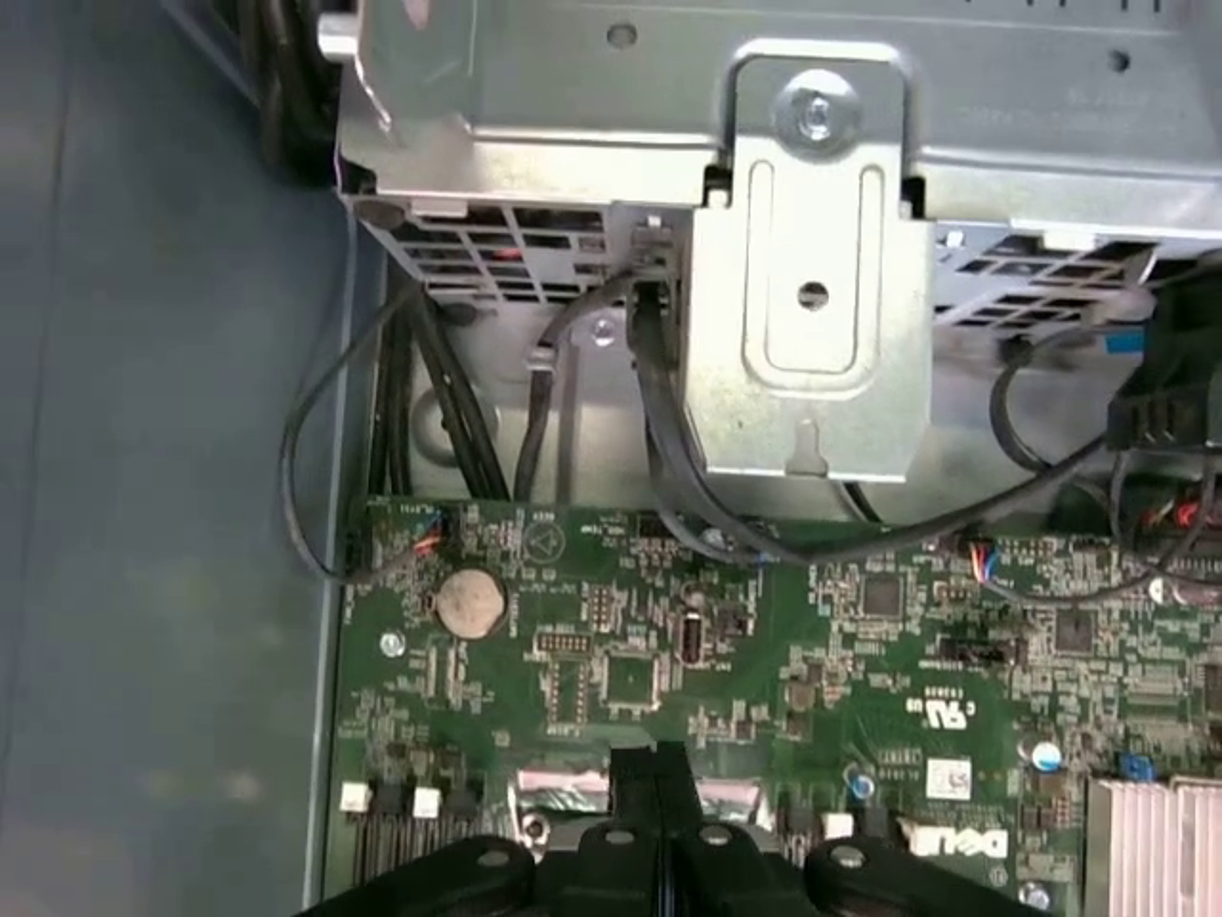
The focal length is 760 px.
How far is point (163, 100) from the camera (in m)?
0.135
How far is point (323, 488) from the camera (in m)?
0.216
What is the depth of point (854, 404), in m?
0.148
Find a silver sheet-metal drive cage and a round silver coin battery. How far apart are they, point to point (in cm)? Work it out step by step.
Silver sheet-metal drive cage: pixel (812, 287), depth: about 15.2 cm
Round silver coin battery: pixel (468, 602), depth: about 22.3 cm
Offset in the image plane: about 11.2 cm
Depth offset = 22.3 - 15.2 = 7.1 cm
Distance = sqrt(offset in the image plane^2 + depth offset^2) = sqrt(11.2^2 + 7.1^2) = 13.3 cm
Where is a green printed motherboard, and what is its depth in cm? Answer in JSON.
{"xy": [629, 650], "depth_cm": 22.7}
